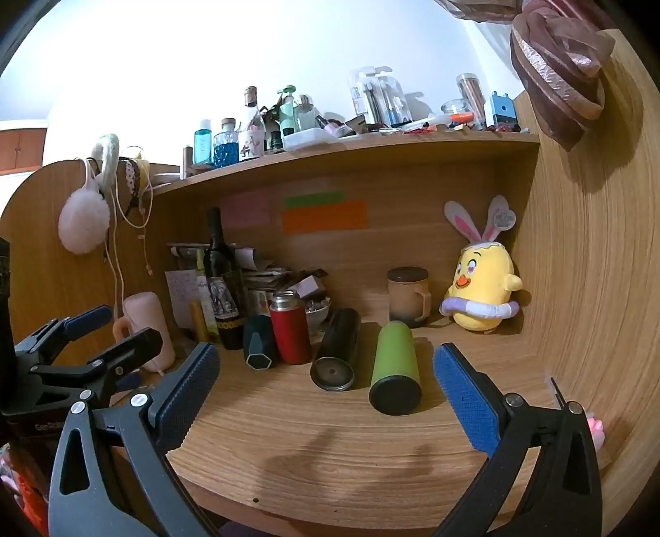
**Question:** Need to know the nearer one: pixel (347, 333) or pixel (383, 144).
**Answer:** pixel (383, 144)

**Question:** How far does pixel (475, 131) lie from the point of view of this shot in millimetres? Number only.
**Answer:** 280

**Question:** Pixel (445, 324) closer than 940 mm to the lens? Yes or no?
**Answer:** yes

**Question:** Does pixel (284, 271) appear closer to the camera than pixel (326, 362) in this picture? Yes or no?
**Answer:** no

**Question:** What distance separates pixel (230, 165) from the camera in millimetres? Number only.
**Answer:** 379

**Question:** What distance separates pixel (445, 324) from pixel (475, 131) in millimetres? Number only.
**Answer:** 389

